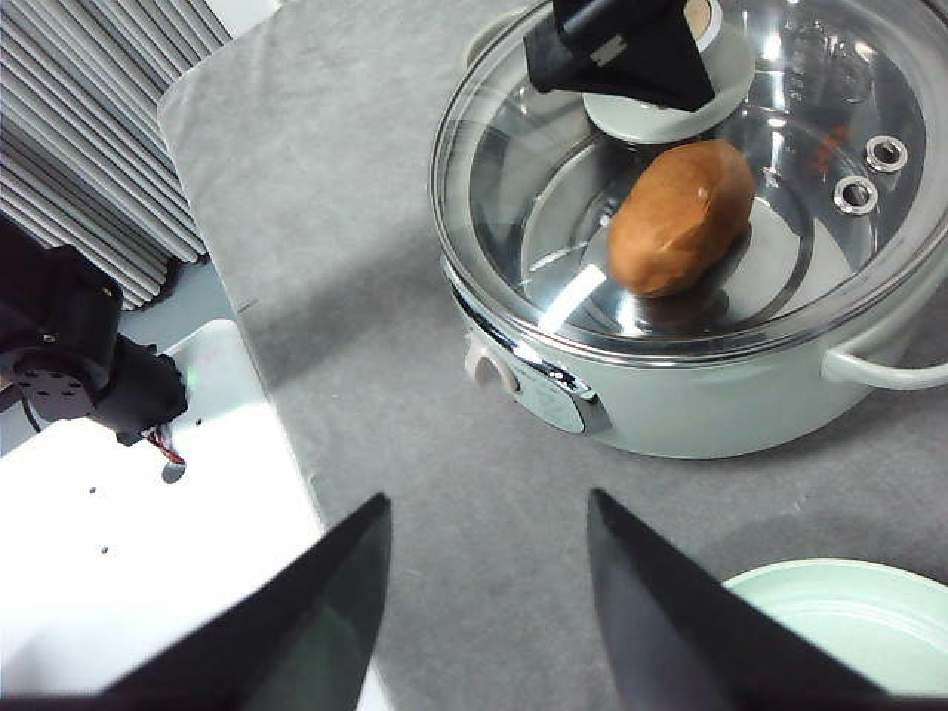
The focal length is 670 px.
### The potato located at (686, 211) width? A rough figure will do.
About 6cm

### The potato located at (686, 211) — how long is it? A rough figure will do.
About 9cm

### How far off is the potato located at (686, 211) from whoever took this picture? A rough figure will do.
About 33cm

